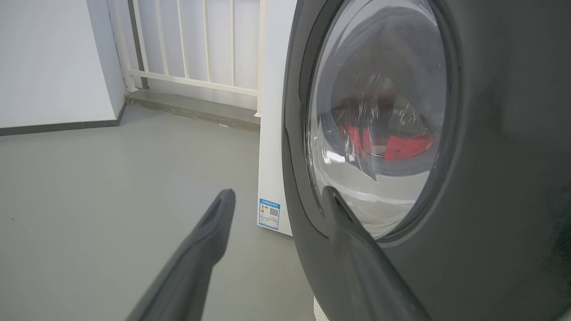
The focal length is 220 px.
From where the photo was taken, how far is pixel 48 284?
47.4 cm

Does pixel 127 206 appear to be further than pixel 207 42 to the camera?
No

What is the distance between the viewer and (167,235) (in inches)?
25.36

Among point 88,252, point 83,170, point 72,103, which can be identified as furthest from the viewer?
point 72,103

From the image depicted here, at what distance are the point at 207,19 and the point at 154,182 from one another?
84.4 cm

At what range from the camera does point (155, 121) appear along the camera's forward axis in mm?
1345

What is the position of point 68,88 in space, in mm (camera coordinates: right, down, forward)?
(-1178, -362, 1129)

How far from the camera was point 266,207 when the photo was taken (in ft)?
2.08

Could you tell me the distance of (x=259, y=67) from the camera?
1141mm

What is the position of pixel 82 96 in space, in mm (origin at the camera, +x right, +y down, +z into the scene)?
(-1117, -324, 1162)

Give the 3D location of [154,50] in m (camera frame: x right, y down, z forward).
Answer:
(-0.761, -0.613, 1.250)

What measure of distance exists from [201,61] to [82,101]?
70.2 centimetres

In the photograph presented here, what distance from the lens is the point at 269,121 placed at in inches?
19.70

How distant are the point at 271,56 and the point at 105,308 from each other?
0.64 metres

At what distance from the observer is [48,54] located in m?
1.04

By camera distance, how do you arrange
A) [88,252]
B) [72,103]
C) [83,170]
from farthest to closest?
[72,103], [83,170], [88,252]

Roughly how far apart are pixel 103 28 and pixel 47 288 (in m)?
1.28

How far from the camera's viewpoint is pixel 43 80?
1088mm

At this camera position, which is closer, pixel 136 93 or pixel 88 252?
pixel 88 252

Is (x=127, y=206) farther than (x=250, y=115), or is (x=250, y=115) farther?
(x=250, y=115)

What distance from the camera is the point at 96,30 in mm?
1073

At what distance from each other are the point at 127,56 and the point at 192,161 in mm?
866

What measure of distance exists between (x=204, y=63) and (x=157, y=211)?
859 millimetres
